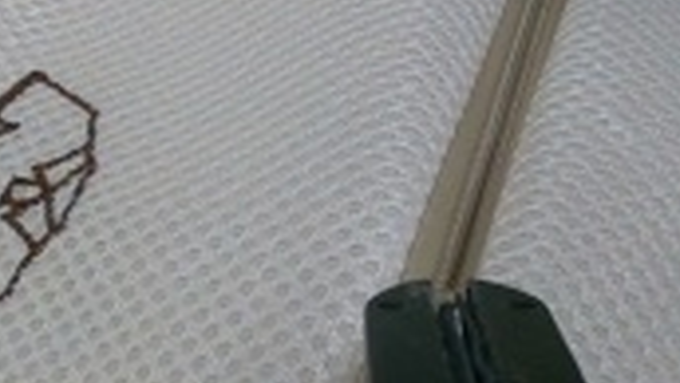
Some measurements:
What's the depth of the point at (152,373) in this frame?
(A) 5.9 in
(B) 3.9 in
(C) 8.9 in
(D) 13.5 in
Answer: A
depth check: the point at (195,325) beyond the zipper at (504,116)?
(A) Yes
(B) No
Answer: B
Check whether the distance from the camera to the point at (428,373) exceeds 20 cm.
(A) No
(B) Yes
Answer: A
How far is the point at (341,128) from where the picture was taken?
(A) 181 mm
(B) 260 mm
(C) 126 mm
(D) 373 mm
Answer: A
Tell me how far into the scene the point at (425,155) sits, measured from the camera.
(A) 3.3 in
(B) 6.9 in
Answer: B
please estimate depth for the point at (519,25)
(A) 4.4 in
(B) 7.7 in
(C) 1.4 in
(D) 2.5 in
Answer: B
